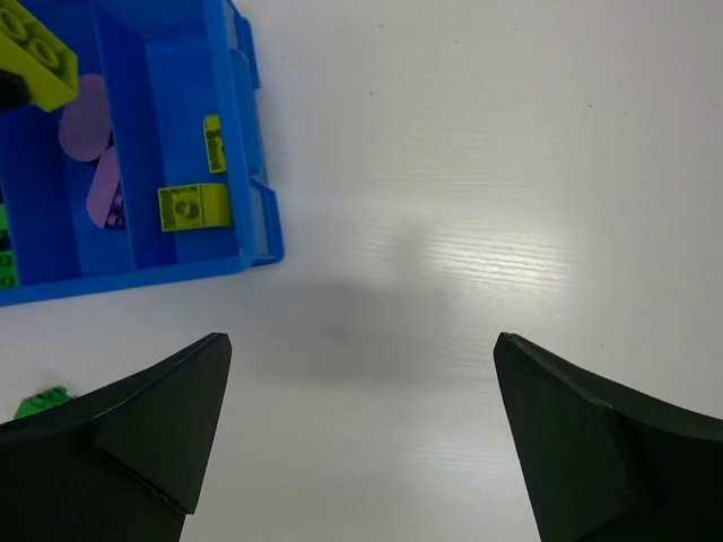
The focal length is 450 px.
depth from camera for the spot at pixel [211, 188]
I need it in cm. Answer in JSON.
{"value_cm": 32.1}
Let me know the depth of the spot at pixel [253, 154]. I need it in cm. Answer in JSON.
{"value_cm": 26.9}
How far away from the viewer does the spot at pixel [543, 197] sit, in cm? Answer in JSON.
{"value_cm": 32.6}
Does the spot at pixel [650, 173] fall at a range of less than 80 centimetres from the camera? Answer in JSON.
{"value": true}
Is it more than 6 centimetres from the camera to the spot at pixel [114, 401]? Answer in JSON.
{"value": true}
